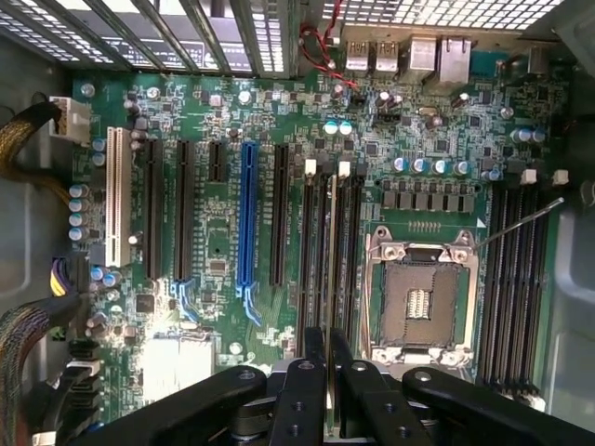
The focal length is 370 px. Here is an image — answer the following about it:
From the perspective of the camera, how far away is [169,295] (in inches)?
9.55

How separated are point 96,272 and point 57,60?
0.428 feet

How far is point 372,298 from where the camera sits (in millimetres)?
242

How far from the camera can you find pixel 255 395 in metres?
0.096

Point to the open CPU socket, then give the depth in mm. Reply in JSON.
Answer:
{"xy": [420, 301], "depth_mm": 242}

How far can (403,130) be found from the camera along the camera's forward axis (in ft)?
0.771

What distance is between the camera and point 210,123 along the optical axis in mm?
234

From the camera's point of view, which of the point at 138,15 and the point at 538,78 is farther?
the point at 538,78

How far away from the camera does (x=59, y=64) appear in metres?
0.221

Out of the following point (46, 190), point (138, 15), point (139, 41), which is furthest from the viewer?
point (46, 190)

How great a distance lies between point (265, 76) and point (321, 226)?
101mm

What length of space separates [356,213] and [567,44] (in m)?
0.140

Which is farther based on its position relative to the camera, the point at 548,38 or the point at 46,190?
the point at 46,190

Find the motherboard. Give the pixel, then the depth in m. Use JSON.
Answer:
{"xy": [215, 139], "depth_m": 0.235}

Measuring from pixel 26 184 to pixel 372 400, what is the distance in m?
0.218

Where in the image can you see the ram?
(332, 269)

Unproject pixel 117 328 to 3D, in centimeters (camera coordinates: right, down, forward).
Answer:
(-12.0, 6.8, 24.2)

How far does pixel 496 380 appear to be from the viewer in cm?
24.4

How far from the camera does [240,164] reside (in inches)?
9.30

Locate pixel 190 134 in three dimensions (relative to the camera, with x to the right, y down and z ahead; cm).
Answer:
(-6.9, -6.0, 23.5)
